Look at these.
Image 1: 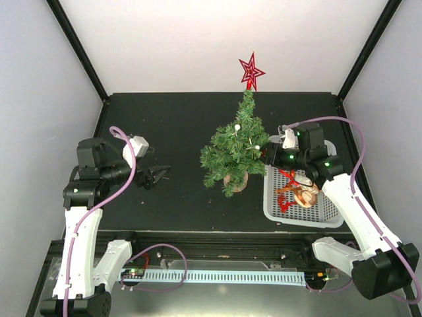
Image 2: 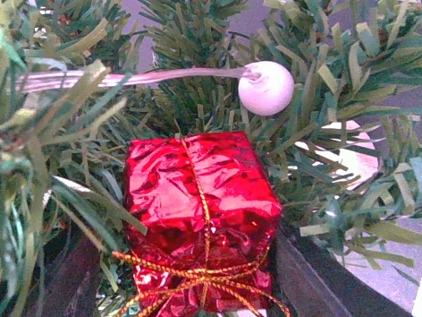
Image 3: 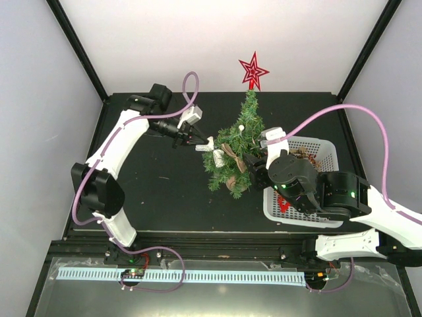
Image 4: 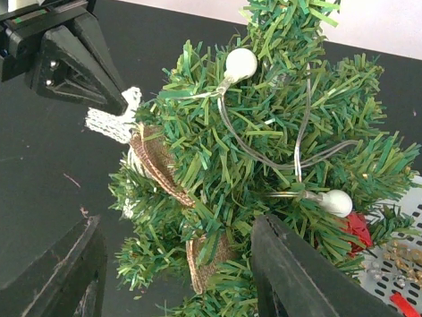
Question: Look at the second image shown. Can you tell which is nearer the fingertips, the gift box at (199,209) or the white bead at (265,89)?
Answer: It's the gift box.

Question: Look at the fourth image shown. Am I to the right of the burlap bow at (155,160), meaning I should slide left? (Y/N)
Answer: Y

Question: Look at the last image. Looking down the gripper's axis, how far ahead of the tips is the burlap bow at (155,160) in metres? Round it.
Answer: Looks like 0.10m.

